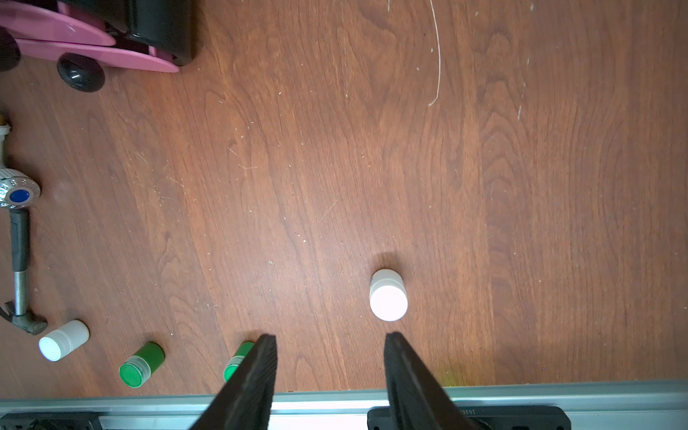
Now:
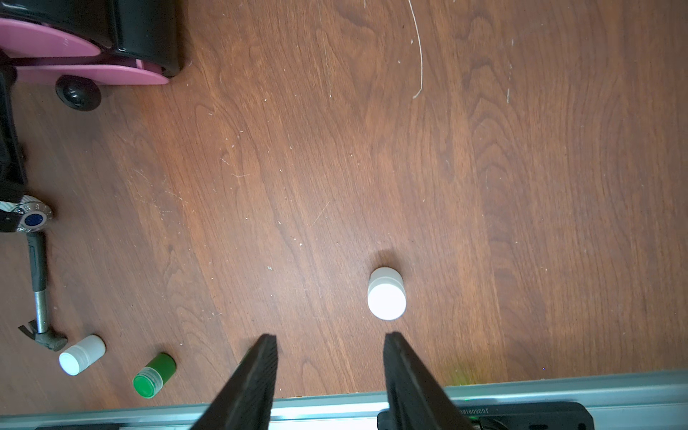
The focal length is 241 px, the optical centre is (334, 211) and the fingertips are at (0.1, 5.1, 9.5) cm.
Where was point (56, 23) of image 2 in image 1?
[70, 2]
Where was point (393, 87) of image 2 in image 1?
[410, 93]
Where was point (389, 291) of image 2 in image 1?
[393, 293]
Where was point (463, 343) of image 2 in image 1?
[456, 346]
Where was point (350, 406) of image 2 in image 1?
[341, 403]
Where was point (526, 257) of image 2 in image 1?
[522, 268]
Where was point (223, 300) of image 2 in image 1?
[220, 292]
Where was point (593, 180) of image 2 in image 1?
[591, 199]
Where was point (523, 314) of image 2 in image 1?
[515, 321]
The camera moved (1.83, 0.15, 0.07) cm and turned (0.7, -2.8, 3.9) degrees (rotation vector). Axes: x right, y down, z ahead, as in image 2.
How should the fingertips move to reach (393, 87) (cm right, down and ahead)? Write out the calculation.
Match in image 1: (410, 93)
Lens distortion: small
Corrected for the turn = (410, 93) rotated by (-0.7, 2.8, -3.9) degrees = (414, 89)
Parallax in x = 414 − 393 = 21 px
Pixels from centre = 414 − 334 = 80 px
Depth = (focal length × move right − pixels from centre × move ahead) / parallax = (241 × 1.83 − 80 × 0.07) / 21 = (441.03 − 5.6) / 21 = 435.43 / 21 = 20.7 cm
Right of the camera ≈ 5.1 cm
Down from the camera ≈ -9.9 cm
Offset = (right, down, depth) − fingertips = (5.1, -9.9, 20.7) − (0.1, 5.1, 9.5) = (5.0, -15.0, 11.2) cm
Between the fingers? no
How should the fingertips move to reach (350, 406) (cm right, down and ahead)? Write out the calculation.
Match in image 1: (341, 403)
Lens distortion: small, but non-square pixels can throw off triangulation
Depth by eye ≈ 28.1 cm
Right of the camera ≈ 1.9 cm
Down from the camera ≈ 21.2 cm
Offset = (right, down, depth) − fingertips = (1.9, 21.2, 28.1) − (0.1, 5.1, 9.5) = (1.8, 16.1, 18.6) cm
Between the fingers? no
